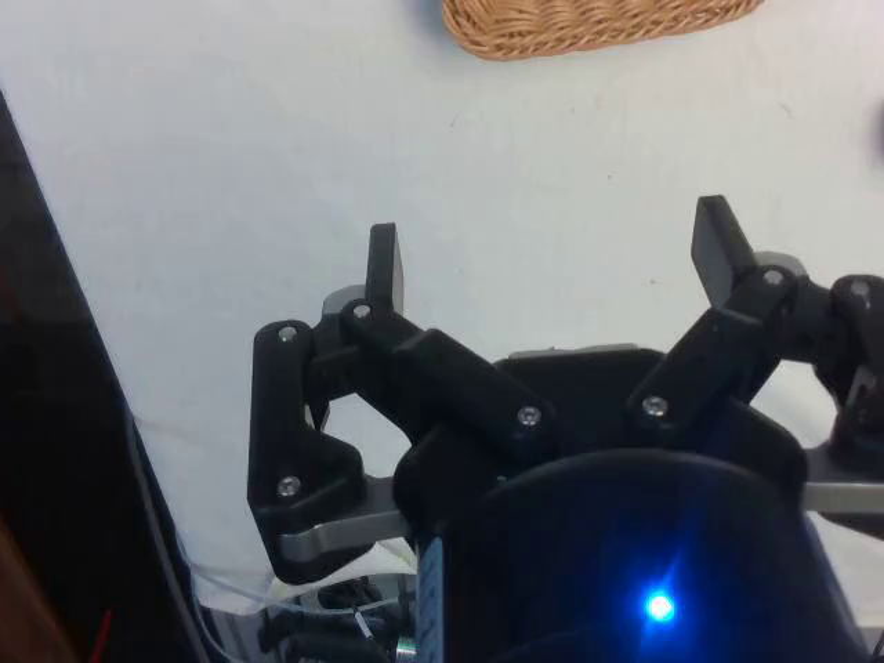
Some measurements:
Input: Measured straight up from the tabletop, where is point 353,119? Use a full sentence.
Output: Point 353,119 is 0.0 cm above the tabletop.
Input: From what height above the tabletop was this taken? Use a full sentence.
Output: The lens's height over the tabletop is 56.0 cm.
